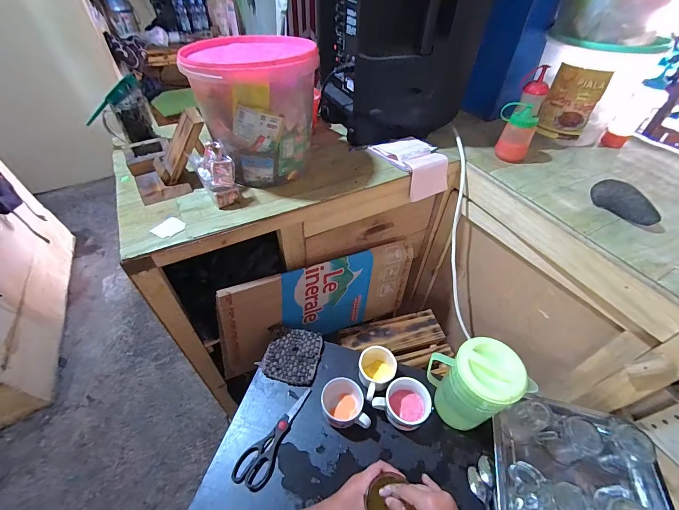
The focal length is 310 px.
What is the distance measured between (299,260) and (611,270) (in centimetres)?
62.4

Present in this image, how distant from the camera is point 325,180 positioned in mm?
727

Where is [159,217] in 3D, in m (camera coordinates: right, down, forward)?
(-0.352, -0.073, 0.599)

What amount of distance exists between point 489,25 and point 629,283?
2.282 ft

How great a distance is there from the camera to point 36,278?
155.1cm

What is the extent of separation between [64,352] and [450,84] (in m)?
2.02

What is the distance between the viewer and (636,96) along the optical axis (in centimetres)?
78.9

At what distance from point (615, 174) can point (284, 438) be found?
3.230ft

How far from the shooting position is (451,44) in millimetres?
667

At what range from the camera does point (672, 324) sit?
0.50 m

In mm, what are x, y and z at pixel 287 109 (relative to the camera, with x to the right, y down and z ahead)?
(-100, -276, 584)

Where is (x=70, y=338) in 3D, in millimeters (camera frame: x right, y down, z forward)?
(-1383, 428, 1578)

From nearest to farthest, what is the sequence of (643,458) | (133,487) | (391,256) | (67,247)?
(643,458) < (391,256) < (133,487) < (67,247)

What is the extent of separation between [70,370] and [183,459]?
0.74m

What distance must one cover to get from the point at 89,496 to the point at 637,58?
2.19m

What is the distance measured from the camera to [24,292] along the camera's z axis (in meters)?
1.43

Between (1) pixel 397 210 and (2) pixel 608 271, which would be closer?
(2) pixel 608 271

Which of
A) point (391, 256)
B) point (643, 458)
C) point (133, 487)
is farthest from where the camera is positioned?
point (133, 487)

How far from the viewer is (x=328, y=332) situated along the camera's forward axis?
0.87m

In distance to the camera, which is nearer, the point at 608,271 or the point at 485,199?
the point at 608,271

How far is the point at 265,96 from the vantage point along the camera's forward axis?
0.55 metres

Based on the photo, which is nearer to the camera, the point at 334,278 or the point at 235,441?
the point at 235,441

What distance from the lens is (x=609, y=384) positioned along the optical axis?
2.073ft
